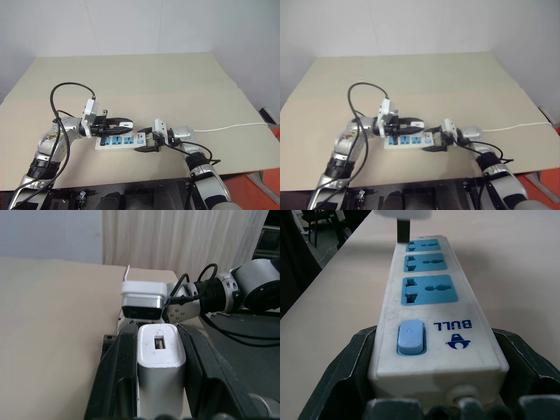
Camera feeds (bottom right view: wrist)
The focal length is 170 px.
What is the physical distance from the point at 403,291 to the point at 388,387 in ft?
0.18

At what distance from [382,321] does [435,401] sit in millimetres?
42

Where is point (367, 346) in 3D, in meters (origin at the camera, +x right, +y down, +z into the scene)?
(-0.020, 0.013, 0.069)

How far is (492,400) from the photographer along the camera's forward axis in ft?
0.23

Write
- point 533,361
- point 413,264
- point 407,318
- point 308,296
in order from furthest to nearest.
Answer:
1. point 308,296
2. point 413,264
3. point 407,318
4. point 533,361

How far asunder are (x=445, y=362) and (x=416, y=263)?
0.09 meters

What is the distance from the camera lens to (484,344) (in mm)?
68

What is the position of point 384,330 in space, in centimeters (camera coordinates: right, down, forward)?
(-1.5, 0.7, 7.7)

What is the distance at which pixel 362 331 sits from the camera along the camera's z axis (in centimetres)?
8.2

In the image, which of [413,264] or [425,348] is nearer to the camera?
[425,348]

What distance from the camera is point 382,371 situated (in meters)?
0.06

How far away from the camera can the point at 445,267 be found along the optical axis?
12.3 centimetres

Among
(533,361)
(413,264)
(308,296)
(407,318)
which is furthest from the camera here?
(308,296)

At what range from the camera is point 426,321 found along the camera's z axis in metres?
0.08

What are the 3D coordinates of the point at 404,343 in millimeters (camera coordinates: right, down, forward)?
(-5, 11, 67)

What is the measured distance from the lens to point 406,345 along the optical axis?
0.217ft

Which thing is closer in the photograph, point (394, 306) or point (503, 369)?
point (503, 369)

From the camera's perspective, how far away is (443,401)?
0.07 meters

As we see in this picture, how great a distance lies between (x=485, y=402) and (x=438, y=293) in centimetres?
5.7

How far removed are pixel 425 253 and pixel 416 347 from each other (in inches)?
3.99

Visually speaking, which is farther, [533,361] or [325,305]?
[325,305]

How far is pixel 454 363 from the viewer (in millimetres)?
64

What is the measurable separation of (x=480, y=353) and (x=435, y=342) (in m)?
0.02
